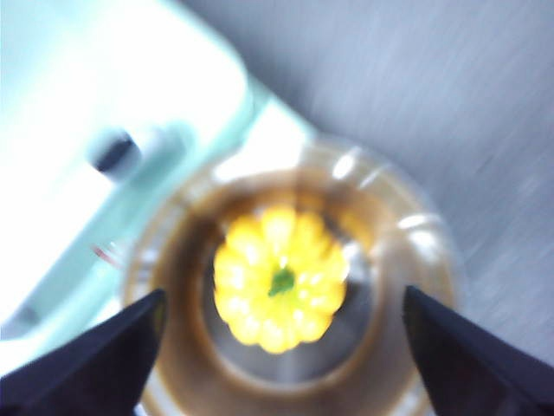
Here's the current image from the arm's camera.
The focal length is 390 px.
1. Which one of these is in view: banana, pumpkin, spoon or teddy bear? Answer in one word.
Pumpkin
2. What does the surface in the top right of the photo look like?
Plain grey and flat
3. How far is the pumpkin at column 279, row 287 from the end of the gripper fingers? (in millimeters) No need to be exact.
85 millimetres
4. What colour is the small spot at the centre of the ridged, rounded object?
Green
